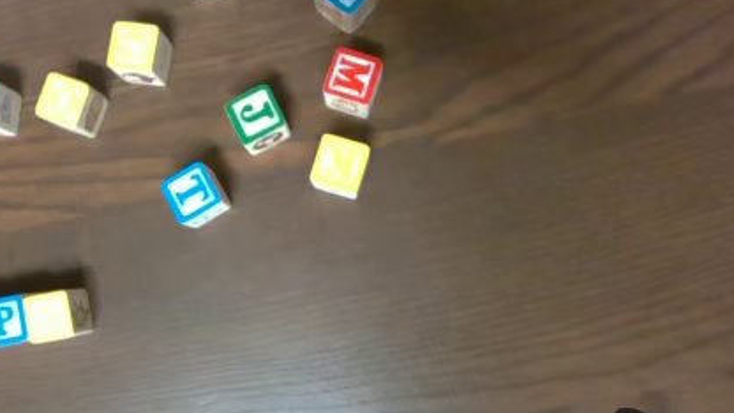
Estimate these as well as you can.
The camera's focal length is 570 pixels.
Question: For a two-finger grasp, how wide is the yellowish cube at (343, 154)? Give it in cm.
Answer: 3.0

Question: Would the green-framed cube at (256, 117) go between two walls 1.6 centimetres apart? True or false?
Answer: false

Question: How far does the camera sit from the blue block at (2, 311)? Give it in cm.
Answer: 36.8

